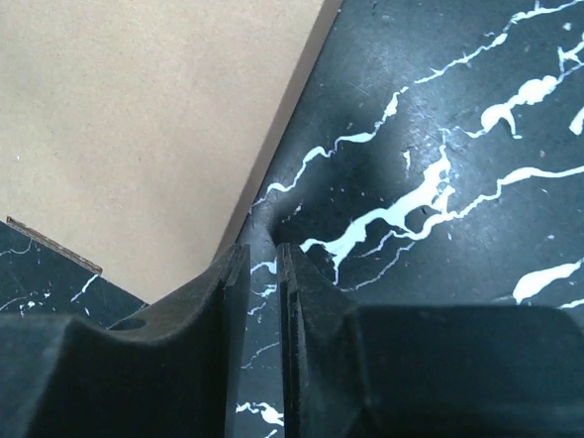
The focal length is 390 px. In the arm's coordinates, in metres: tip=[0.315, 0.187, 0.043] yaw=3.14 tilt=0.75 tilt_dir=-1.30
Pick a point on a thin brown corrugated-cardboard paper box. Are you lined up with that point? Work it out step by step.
Thin brown corrugated-cardboard paper box: pixel (133, 91)
Where the gripper would land if lowered straight down: (277, 234)
Gap right in the picture ~ -0.046 m
Gap up in the picture ~ 0.059 m
Picture right, in the arm's axes = (cos(yaw), sin(yaw)) = (cos(3.14), sin(3.14)) = (-1.000, 0.002)
Picture up, in the arm's axes = (-sin(yaw), cos(yaw)) = (-0.002, -1.000)
Move = gap right * picture right + gap up * picture up = -0.046 * (-1.000, 0.002) + 0.059 * (-0.002, -1.000) = (0.046, -0.059) m
New position = tip + move = (0.315, 0.187) + (0.046, -0.059) = (0.361, 0.128) m
Length of the move = sqrt(0.046**2 + (-0.059)**2) = 0.075 m
Lined up (within 0.02 m)? 0.075 >= 0.02, so no
